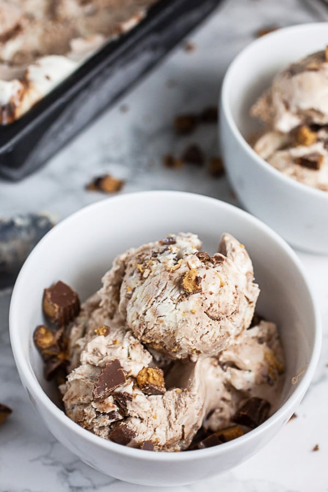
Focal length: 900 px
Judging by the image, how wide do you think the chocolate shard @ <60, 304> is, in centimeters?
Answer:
1.6 centimeters
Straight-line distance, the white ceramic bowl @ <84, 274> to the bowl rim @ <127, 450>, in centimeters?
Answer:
approx 11.0 centimeters
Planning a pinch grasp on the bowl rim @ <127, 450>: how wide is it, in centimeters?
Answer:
11.9 centimeters or so.
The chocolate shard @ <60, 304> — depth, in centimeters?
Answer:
38.9 centimeters, roughly.
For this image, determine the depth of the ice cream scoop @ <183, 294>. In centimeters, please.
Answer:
The ice cream scoop @ <183, 294> sits about 36.0 centimeters away.
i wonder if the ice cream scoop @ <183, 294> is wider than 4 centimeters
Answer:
Yep.
